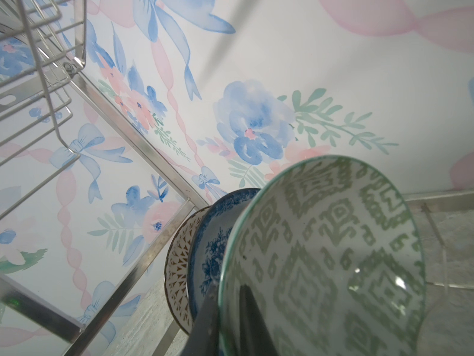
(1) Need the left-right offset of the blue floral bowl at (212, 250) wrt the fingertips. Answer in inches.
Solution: The arm's lateral step to align the jaws with the blue floral bowl at (212, 250) is 0.6 in left.
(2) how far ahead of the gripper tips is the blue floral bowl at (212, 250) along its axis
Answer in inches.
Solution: Along the tool axis, the blue floral bowl at (212, 250) sits beyond the tool tip by 2.2 in.
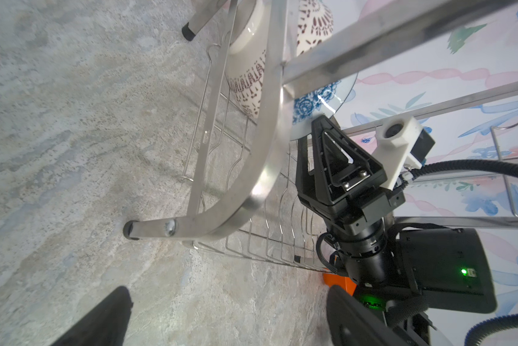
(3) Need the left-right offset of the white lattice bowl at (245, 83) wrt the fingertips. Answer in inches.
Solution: The arm's lateral step to align the jaws with the white lattice bowl at (245, 83) is 0.6 in right.
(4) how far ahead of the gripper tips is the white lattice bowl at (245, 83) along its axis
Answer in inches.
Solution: Along the tool axis, the white lattice bowl at (245, 83) sits beyond the tool tip by 5.5 in.
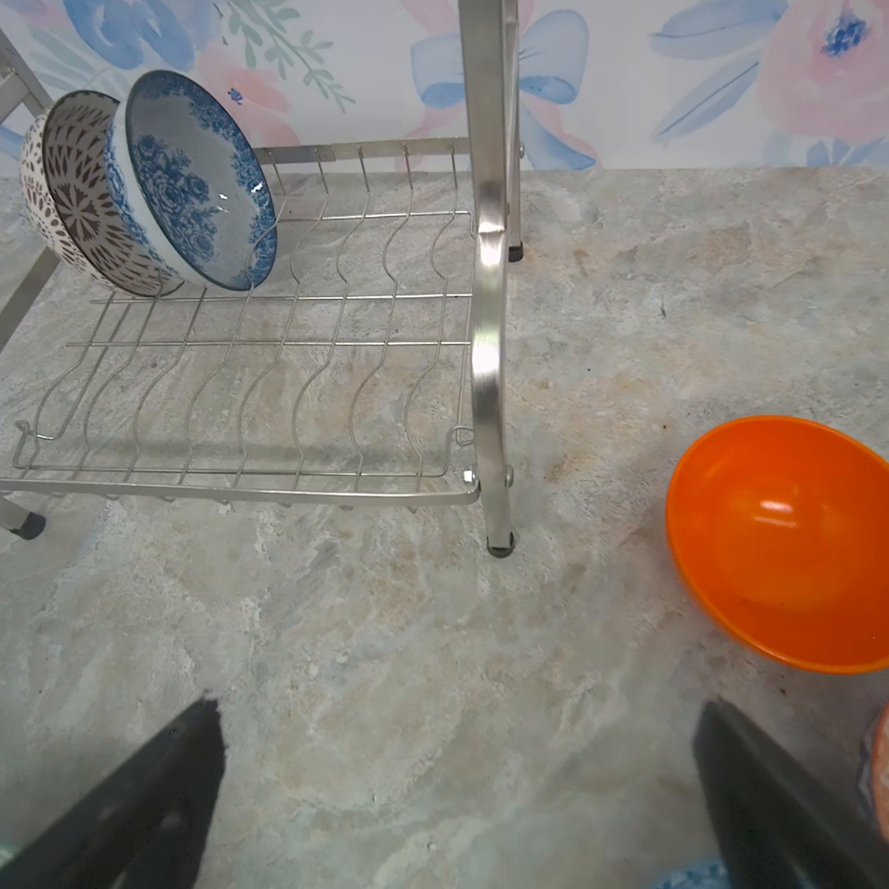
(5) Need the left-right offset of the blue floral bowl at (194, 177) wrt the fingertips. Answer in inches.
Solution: The arm's lateral step to align the jaws with the blue floral bowl at (194, 177) is 7.7 in left.
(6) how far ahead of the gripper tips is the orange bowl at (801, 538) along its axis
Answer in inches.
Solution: Along the tool axis, the orange bowl at (801, 538) sits beyond the tool tip by 5.7 in.
